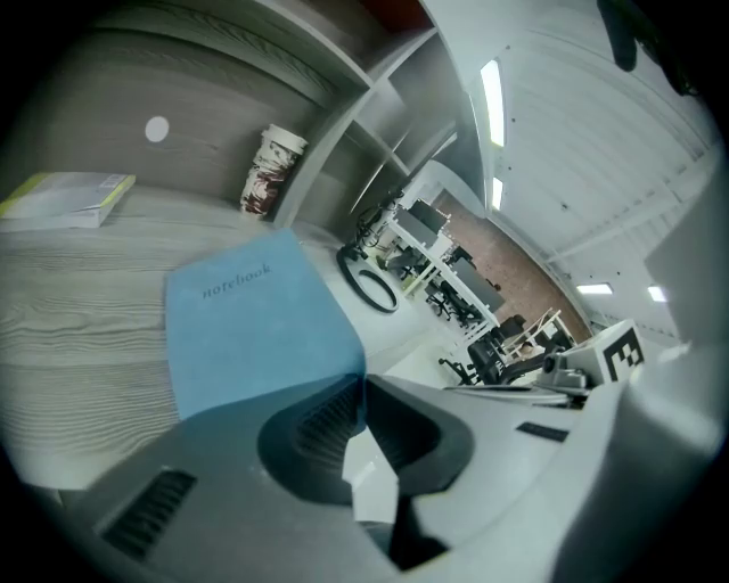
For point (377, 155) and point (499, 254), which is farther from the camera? point (499, 254)
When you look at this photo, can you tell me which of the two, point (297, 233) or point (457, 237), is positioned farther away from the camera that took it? point (457, 237)
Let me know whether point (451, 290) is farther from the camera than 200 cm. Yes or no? Yes.
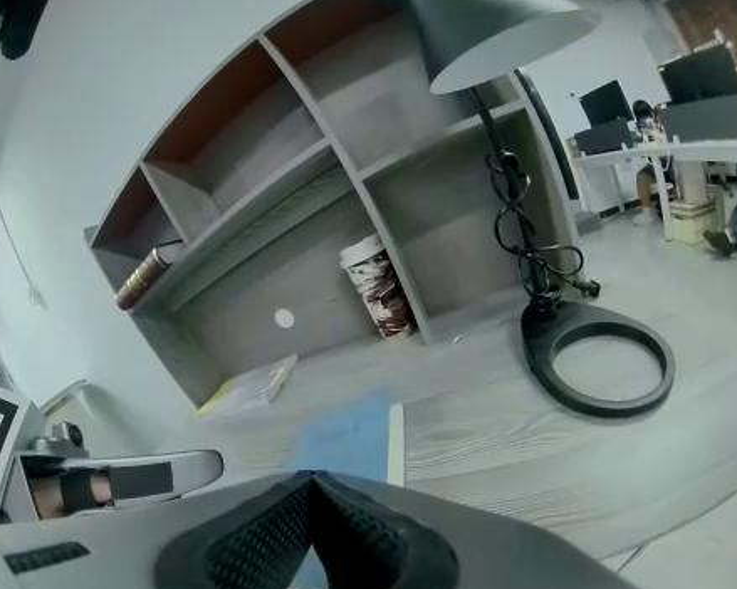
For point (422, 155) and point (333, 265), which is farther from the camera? point (333, 265)
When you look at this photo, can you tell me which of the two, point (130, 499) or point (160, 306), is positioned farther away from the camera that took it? point (160, 306)
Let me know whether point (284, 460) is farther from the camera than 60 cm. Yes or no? No.
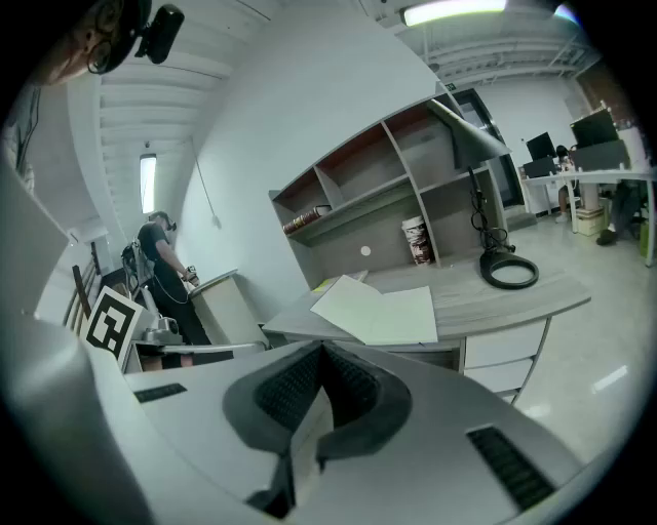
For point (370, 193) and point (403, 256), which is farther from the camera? point (403, 256)
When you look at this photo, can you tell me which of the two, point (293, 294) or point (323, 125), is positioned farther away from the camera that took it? point (293, 294)
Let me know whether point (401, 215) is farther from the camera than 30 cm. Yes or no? Yes.
